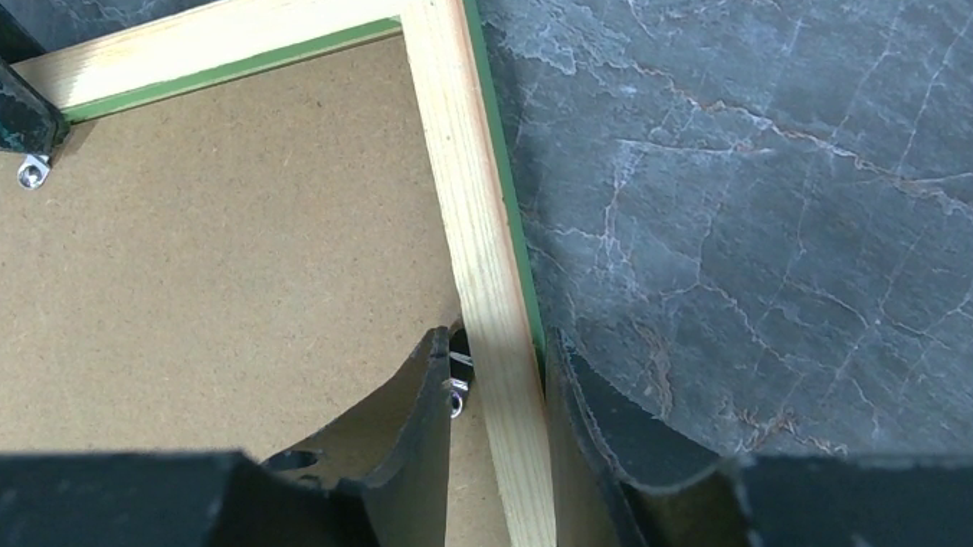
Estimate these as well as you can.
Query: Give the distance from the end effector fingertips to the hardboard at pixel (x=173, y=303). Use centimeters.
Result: 9.1
